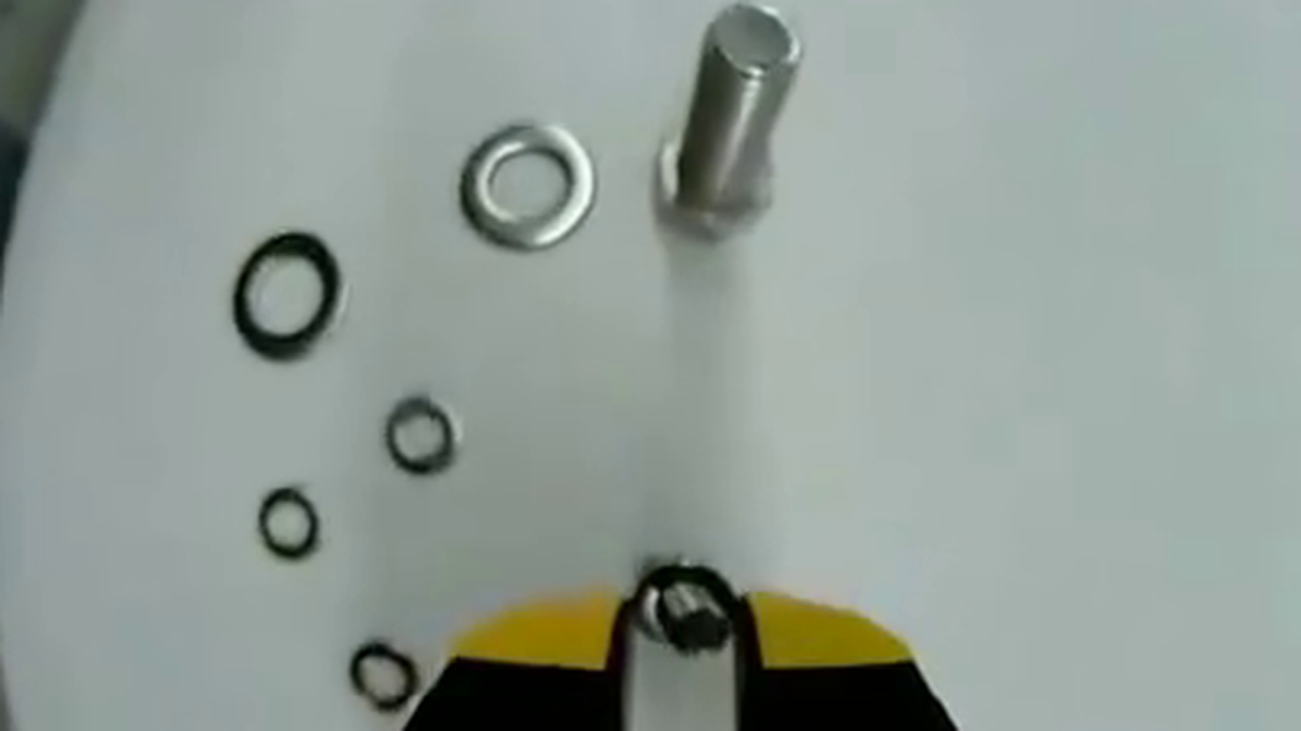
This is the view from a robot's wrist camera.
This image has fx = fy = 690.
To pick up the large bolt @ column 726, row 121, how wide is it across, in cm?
~2 cm.
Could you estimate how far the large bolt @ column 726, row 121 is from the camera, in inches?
~5 in.
